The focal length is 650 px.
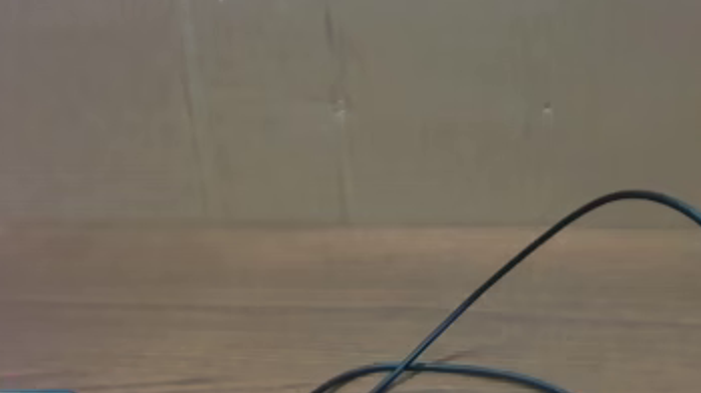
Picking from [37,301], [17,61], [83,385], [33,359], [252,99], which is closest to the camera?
[83,385]

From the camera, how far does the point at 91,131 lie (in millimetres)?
701

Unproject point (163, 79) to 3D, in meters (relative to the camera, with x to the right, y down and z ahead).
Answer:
(-0.176, -0.111, 0.662)

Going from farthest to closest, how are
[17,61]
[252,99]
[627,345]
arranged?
[17,61] → [252,99] → [627,345]

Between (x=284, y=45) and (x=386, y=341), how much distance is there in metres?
0.303

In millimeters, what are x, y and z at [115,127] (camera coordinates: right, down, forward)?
(-232, -68, 693)

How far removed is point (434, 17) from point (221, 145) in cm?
24.4

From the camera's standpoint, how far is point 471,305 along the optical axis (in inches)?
18.24

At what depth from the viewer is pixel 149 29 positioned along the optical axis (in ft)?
2.127

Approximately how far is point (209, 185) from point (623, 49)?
0.418 m

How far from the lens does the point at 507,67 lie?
1.880ft

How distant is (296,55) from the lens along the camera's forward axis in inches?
24.41

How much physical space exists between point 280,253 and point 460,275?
0.571 ft

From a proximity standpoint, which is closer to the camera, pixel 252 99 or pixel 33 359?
pixel 33 359

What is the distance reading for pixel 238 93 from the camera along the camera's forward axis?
647mm

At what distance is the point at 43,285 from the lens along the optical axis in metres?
0.600

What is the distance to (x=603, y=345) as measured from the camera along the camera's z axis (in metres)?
0.419

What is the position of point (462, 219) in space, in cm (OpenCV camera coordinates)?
(11.1, 2.3, 63.0)

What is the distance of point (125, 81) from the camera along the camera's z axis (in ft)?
2.206

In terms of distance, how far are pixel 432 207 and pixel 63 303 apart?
33.3cm

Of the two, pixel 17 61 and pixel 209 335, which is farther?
pixel 17 61

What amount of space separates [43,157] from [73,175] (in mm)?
35

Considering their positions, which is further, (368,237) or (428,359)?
(368,237)
